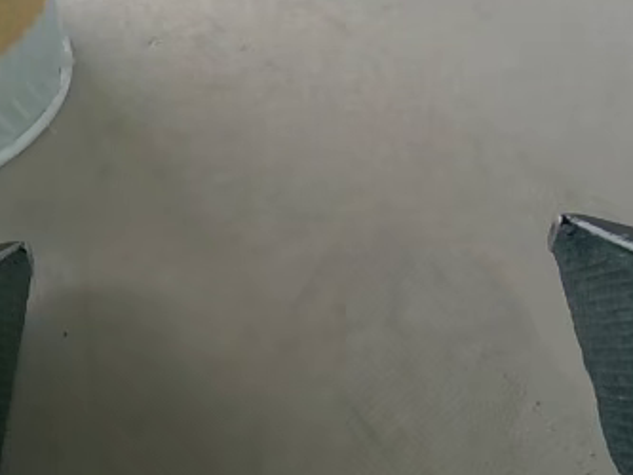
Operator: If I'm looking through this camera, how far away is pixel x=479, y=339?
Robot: 11.7 cm
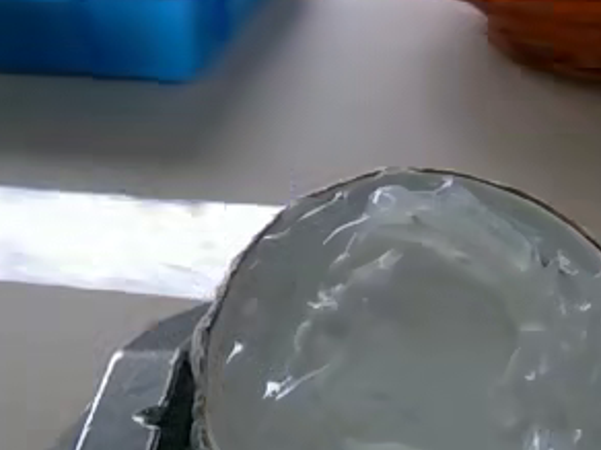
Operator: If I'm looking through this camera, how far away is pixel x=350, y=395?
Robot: 7.3 cm
